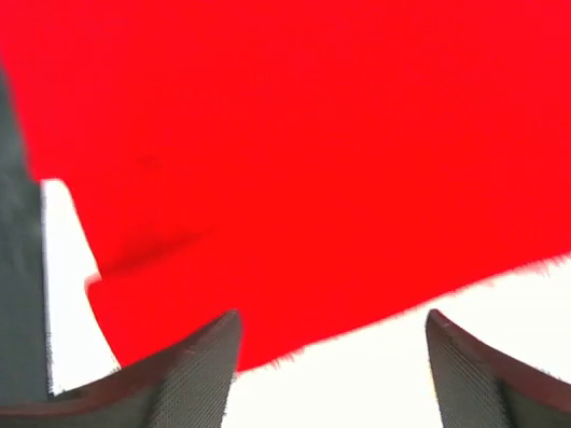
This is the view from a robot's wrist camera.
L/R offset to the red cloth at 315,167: 1 centimetre left
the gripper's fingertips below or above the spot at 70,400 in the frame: above
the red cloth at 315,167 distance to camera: 26 centimetres
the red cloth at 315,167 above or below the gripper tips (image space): above
